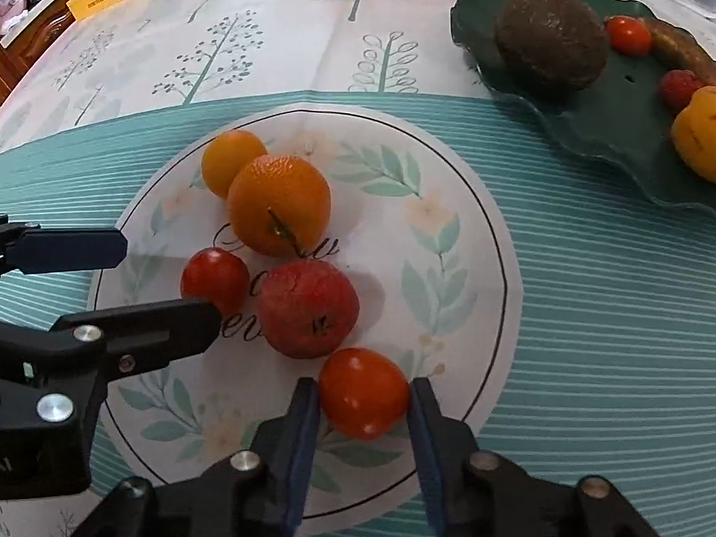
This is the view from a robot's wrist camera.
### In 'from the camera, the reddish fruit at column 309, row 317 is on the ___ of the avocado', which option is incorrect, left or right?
right

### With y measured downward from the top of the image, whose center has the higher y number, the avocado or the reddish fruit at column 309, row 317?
the reddish fruit

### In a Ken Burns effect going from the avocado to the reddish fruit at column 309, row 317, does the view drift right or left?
left

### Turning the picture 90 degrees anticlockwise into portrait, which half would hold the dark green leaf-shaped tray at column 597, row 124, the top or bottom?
top

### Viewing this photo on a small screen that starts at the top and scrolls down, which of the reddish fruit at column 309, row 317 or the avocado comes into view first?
the avocado

